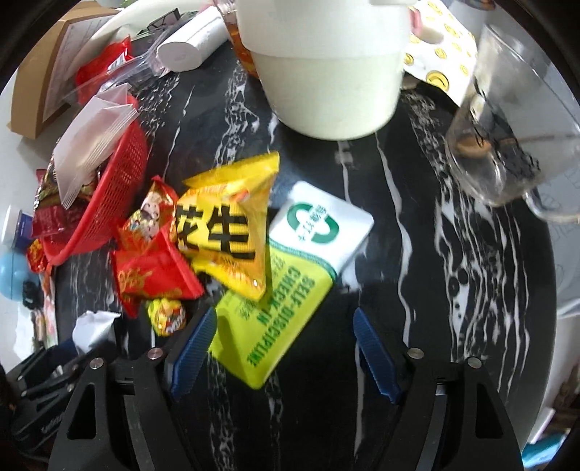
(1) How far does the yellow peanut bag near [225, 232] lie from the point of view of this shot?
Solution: ~10.7 centimeters
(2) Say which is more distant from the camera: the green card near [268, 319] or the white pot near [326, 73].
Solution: the green card
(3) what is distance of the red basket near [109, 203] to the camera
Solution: ~12.4 centimeters
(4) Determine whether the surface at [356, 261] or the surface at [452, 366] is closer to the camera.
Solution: the surface at [452, 366]
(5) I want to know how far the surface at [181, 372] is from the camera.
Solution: ~6.7 centimeters
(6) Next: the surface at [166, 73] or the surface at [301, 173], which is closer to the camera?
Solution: the surface at [301, 173]
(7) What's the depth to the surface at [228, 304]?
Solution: ~12.8 centimeters
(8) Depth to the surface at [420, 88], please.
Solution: ~14.3 centimeters
